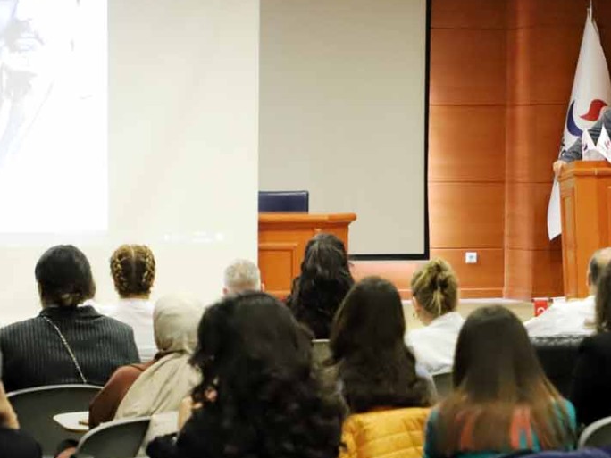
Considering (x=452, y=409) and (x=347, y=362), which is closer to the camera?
(x=452, y=409)

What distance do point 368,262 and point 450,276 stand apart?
7.18 meters

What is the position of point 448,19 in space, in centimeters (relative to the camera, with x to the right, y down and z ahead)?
(130, -190, 1272)

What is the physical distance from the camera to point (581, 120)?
12166mm

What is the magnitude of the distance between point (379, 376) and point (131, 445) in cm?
74

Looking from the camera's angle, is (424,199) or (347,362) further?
(424,199)

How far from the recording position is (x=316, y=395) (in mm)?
3245

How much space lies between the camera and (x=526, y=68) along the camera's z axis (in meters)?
12.6

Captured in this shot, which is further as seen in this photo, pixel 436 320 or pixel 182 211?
pixel 182 211

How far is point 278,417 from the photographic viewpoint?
315 cm

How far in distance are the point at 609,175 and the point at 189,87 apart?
3.06 m

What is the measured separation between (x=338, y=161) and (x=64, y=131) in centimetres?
321

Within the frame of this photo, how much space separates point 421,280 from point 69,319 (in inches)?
52.4

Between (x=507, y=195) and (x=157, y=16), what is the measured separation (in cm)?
419

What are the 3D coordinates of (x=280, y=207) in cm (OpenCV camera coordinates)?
(-19, -16, 1065)

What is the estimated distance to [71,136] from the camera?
990 cm

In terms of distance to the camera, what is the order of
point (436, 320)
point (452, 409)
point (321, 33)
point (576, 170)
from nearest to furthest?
point (452, 409)
point (436, 320)
point (576, 170)
point (321, 33)

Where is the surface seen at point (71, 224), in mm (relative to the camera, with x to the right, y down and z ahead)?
(-1669, -31, 9975)

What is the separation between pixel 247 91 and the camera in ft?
33.8

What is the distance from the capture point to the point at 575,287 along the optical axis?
988 cm

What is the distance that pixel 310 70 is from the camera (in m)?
12.3

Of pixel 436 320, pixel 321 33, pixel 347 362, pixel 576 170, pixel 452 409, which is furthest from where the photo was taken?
pixel 321 33

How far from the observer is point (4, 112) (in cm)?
975
